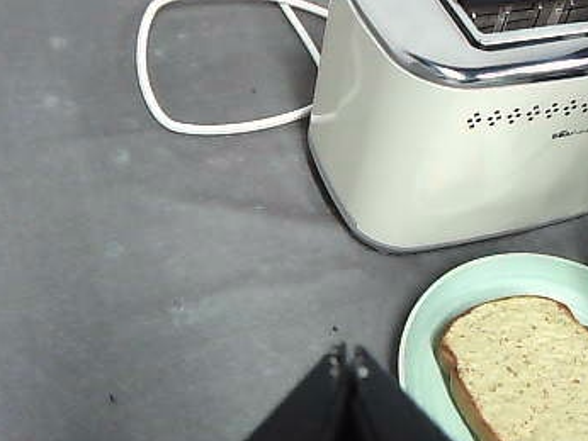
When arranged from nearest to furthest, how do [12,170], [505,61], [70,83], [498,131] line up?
[505,61] → [498,131] → [12,170] → [70,83]

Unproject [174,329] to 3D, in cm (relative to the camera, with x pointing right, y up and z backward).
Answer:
(-7.6, -7.0, -50.1)

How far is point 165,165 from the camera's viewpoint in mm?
588

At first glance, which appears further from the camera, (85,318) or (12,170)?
(12,170)

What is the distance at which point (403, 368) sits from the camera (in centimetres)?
47.9

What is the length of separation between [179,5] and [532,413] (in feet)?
1.551

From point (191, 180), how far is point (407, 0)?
220mm

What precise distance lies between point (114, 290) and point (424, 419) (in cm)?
43.6

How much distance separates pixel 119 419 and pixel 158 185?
0.599 ft

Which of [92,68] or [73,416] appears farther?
[92,68]

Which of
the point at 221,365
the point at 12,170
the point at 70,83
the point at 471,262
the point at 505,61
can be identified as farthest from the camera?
the point at 70,83

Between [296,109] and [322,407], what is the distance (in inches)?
21.72

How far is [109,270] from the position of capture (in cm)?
52.4

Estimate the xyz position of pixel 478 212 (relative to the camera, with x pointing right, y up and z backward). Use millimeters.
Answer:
(127, 5, -522)

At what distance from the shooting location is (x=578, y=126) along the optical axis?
0.469 m

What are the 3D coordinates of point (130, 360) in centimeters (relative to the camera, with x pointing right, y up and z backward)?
(-10.1, -8.7, -48.5)

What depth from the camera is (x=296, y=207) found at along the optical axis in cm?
57.6

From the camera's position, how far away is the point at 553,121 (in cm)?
45.7

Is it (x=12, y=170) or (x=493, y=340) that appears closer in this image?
(x=493, y=340)

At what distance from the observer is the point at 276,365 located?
19.39 inches

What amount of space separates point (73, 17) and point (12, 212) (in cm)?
22.0

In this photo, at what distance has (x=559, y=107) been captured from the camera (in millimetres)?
448

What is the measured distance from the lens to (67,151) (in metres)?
0.586
